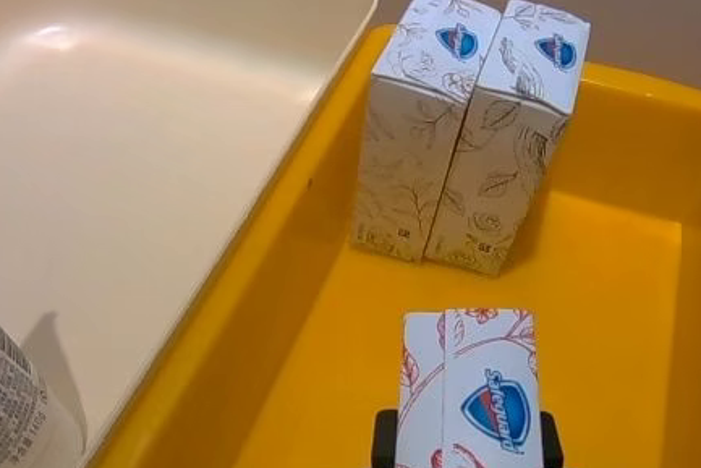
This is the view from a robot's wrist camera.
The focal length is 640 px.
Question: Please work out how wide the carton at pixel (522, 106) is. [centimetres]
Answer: Approximately 3.3cm.

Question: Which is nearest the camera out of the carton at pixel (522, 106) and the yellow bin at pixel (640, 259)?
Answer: The carton.

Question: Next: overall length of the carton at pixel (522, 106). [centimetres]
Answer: Approximately 11.1cm.

